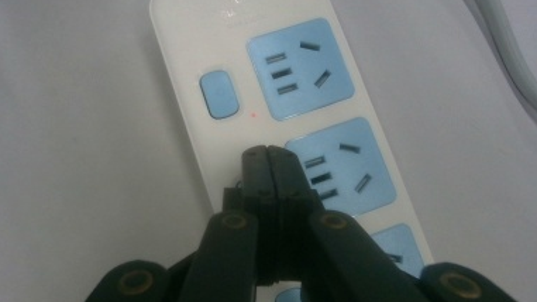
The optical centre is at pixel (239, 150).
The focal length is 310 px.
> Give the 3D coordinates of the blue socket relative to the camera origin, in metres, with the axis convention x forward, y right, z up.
[0.113, 0.037, -0.006]
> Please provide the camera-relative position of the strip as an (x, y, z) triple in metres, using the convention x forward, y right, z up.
[0.117, -0.022, 0.046]
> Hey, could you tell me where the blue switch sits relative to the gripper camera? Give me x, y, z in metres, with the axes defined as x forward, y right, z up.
[0.115, -0.008, 0.021]
